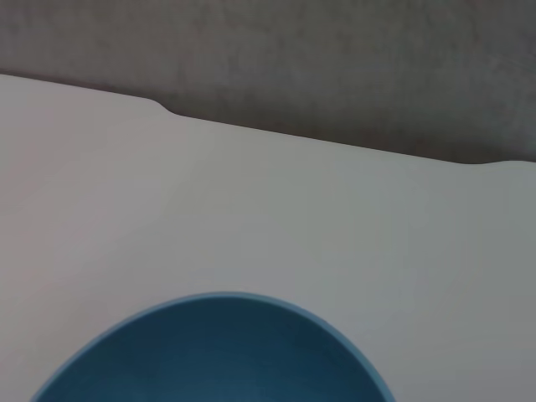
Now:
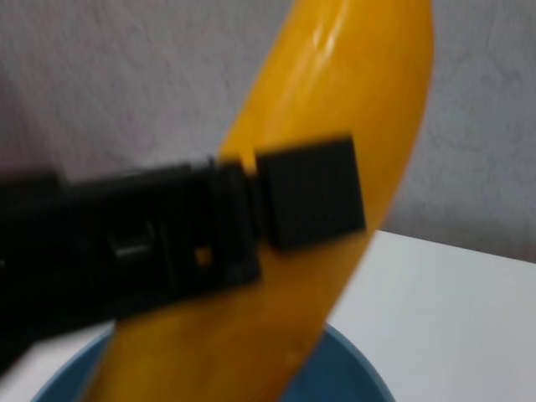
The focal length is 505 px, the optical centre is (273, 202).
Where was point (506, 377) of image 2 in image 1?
[271, 236]
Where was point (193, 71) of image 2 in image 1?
out of view
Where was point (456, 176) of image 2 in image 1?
[252, 57]
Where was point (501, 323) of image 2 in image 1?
[278, 192]
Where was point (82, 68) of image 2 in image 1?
out of view
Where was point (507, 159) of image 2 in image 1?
[294, 38]
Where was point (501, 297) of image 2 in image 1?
[283, 170]
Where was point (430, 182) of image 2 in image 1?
[229, 65]
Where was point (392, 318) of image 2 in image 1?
[179, 195]
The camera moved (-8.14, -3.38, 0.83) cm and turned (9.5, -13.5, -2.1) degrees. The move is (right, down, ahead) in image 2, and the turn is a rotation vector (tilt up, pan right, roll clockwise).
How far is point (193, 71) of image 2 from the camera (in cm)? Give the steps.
In image 1: out of view, so can't triangulate
Depth ~ 68.3 cm
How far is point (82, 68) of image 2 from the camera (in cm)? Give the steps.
In image 1: out of view, so can't triangulate
Depth ~ 80.9 cm
